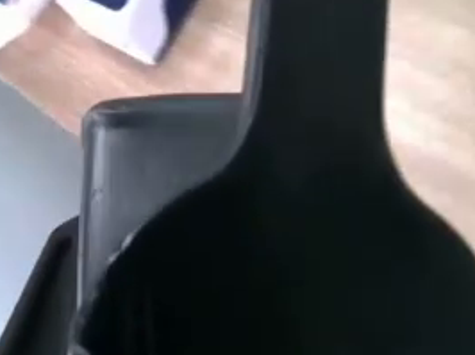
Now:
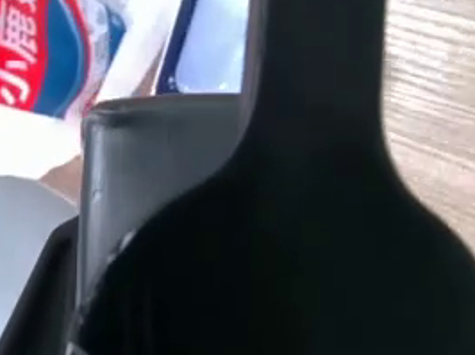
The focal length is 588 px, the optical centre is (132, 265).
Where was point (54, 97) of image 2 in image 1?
out of view
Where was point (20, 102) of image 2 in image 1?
out of view
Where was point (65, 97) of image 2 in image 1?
out of view
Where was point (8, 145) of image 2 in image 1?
out of view
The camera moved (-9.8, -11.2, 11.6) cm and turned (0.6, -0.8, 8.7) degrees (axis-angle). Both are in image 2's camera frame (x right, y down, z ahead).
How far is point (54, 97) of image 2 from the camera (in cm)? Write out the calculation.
In image 1: out of view, so can't triangulate
Estimated depth ~ 41.4 cm
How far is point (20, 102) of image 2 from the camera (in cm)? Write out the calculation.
In image 1: out of view, so can't triangulate
Estimated depth ~ 40.0 cm
